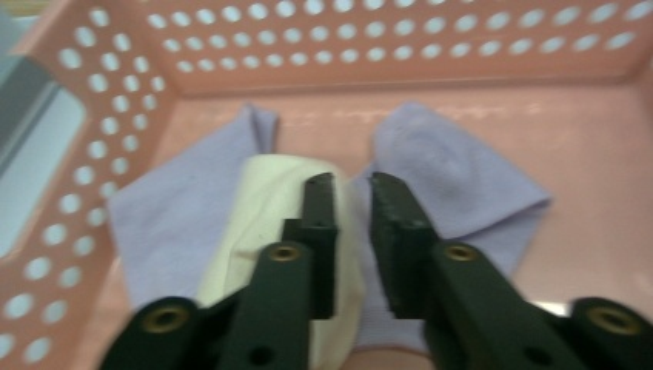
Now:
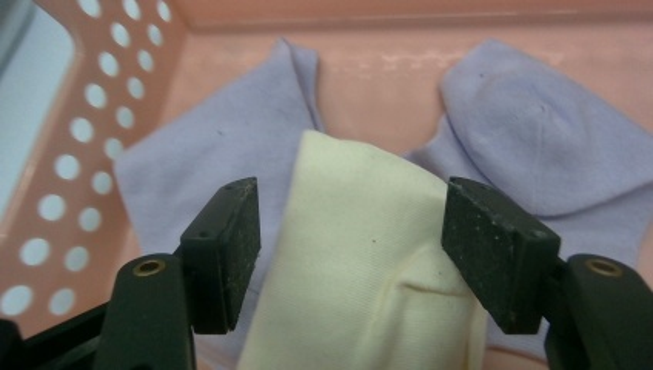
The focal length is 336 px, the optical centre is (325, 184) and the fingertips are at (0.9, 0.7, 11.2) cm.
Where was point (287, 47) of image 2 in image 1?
[250, 108]
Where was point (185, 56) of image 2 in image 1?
[174, 117]
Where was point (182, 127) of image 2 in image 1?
[163, 173]
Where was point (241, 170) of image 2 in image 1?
[206, 207]
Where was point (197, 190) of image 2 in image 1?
[170, 223]
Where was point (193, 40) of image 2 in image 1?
[182, 105]
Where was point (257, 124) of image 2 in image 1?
[222, 169]
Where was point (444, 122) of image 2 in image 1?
[370, 165]
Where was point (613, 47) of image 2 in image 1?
[508, 104]
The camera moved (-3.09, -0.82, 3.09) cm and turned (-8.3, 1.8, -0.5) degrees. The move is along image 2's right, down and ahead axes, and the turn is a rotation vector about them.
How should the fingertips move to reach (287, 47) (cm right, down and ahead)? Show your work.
Same point in image 1: (250, 108)
Lens distortion: small
With the camera's turn undone = (250, 108) rotated by (8.3, -1.8, 0.5) degrees = (236, 53)
Shift in x = 236 - 287 = -51 px
Pixels from centre = 236 - 325 = -89 px
Depth = (focal length * move right - pixels from centre * move ahead) / shift = (336 * (-3.09) - (-89) * 3.09) / (-51) = (-1038.24 - (-275.01)) / (-51) = -763.23 / (-51) = 15.0 cm
Right of the camera = (x - centre x) * depth / focal length = (287 - 325) * 15.0 / 336 = -1.7 cm
Down from the camera = (y - centre y) * depth / focal length = (47 - 184) * 15.0 / 336 = -6.1 cm
Offset = (right, down, depth) - fingertips = (-1.7, -6.1, 15.0) - (0.9, 0.7, 11.2) = (-2.6, -6.8, 3.8) cm
Is that point where the fingertips would close? no
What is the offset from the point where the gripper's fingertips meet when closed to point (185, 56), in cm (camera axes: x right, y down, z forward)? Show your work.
Same point in image 1: (174, 117)
Lens distortion: small
With the camera's turn undone = (174, 117) rotated by (8.3, -1.8, 0.5) degrees = (155, 62)
Shift in x = 155 - 185 = -30 px
Pixels from centre = 155 - 325 = -170 px
Depth = (focal length * move right - pixels from centre * move ahead) / shift = (336 * (-3.09) - (-170) * 3.09) / (-30) = (-1038.24 - (-525.3)) / (-30) = -512.94 / (-30) = 17.1 cm
Right of the camera = (x - centre x) * depth / focal length = (185 - 325) * 17.1 / 336 = -7.1 cm
Down from the camera = (y - centre y) * depth / focal length = (56 - 184) * 17.1 / 336 = -6.5 cm
Offset = (right, down, depth) - fingertips = (-7.1, -6.5, 17.1) - (0.9, 0.7, 11.2) = (-8.0, -7.2, 5.9) cm
Is that point where the fingertips would close? no
